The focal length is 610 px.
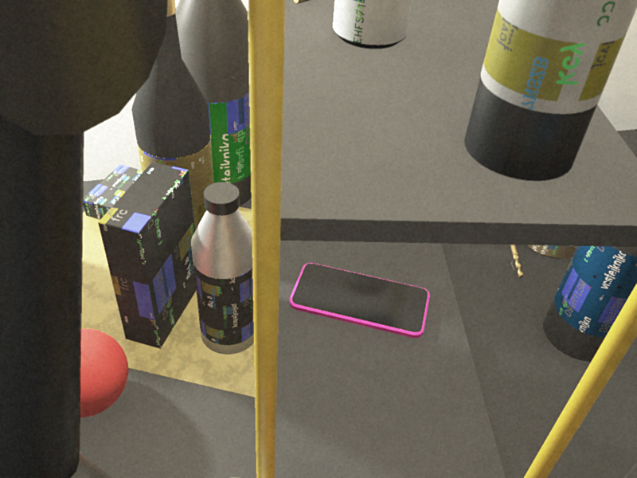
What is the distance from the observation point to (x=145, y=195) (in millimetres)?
555

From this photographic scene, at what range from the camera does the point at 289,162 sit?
1.046 ft

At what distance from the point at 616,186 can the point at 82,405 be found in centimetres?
44.5

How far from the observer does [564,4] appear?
26.0 cm

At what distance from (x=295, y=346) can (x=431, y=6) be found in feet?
1.12

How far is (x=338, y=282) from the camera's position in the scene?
0.68 metres

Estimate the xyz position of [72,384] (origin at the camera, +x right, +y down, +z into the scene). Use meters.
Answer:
(-0.126, 0.075, 0.315)

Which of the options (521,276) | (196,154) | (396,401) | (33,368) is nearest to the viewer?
(33,368)

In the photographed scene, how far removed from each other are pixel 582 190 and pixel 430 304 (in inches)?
14.55

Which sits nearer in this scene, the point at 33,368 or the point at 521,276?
the point at 33,368

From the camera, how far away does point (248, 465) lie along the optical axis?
0.54 m

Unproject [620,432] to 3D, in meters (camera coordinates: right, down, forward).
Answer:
(0.287, 0.184, 0.582)

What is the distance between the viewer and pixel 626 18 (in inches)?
10.57

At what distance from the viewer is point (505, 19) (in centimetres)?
28.5

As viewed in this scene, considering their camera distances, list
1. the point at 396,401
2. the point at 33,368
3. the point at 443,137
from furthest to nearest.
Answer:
the point at 396,401
the point at 443,137
the point at 33,368

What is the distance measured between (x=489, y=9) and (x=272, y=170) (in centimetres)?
32.2

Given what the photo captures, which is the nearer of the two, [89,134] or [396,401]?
[396,401]

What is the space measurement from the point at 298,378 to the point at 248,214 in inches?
10.57

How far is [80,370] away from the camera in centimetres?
32.9

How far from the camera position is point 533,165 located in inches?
12.31

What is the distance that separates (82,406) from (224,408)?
0.416ft

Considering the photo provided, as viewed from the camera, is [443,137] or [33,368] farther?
[443,137]

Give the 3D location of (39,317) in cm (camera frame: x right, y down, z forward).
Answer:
(-12.4, 3.5, 27.2)
